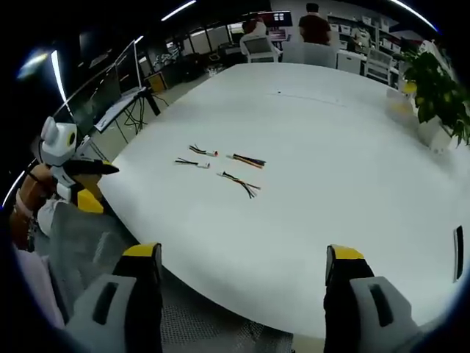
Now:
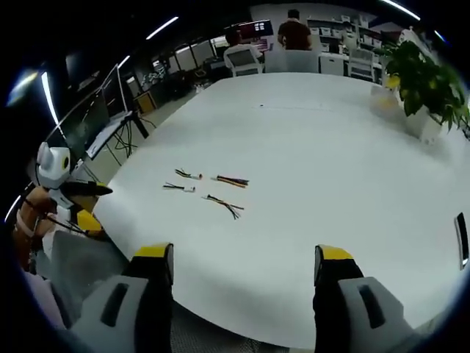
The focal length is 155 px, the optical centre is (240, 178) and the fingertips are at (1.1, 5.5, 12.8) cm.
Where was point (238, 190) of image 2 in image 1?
[254, 169]
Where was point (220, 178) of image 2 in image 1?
[237, 157]
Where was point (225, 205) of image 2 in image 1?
[240, 183]
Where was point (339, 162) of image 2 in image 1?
[353, 156]
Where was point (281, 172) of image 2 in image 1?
[298, 157]
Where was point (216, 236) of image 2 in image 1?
[229, 214]
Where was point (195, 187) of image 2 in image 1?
[210, 163]
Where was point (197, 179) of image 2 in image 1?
[212, 155]
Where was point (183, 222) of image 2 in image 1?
[195, 198]
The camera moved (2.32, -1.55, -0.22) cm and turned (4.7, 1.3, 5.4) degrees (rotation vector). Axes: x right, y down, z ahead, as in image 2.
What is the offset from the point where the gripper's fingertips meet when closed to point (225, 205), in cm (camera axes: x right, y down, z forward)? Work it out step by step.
In image 1: (240, 183)
Lens distortion: small
Without the rotation = (240, 183) rotated by (-4.7, -1.3, -5.4) degrees = (238, 196)
Disparity in x = 238 - 225 = 13 px
Pixels from centre = 238 - 240 = -2 px
Depth = (focal length × move right - pixels from centre × move ahead) / disparity = (155 × 2.32 - (-2) × (-0.22)) / 13 = (359.6 - 0.44) / 13 = 359.16 / 13 = 27.6 cm
Right of the camera = (x - centre x) × depth / focal length = (225 - 240) × 27.6 / 155 = -2.7 cm
Down from the camera = (y - centre y) × depth / focal length = (205 - 178) × 27.6 / 155 = 4.8 cm
From the fingertips = (right, down, depth) - fingertips = (-2.7, 4.8, 27.6) - (1.1, 5.5, 12.8) = (-3.8, -0.7, 14.8) cm
Between the fingers? no
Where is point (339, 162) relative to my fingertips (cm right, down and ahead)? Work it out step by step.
In image 1: (353, 156)
Lens distortion: too large to triangulate
Depth by eye ≈ 27.2 cm
Right of the camera ≈ 20.6 cm
Down from the camera ≈ -3.3 cm
From the fingertips = (right, down, depth) - fingertips = (20.6, -3.3, 27.2) - (1.1, 5.5, 12.8) = (19.5, -8.8, 14.4) cm
Between the fingers? no
